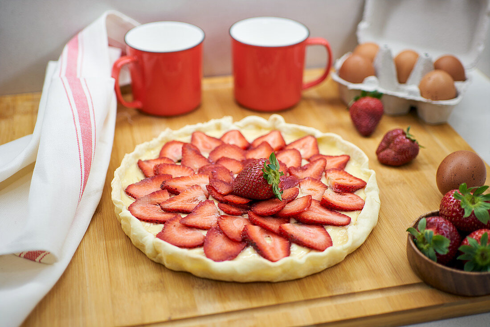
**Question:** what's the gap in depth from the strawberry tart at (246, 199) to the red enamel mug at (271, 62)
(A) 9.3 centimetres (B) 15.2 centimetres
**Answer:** B

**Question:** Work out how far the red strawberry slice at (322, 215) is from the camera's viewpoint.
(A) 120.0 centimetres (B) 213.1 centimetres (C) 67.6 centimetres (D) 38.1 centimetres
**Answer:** C

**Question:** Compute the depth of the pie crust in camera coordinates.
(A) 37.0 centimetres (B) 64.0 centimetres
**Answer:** B

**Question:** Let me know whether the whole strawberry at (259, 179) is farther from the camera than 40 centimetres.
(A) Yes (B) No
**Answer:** A

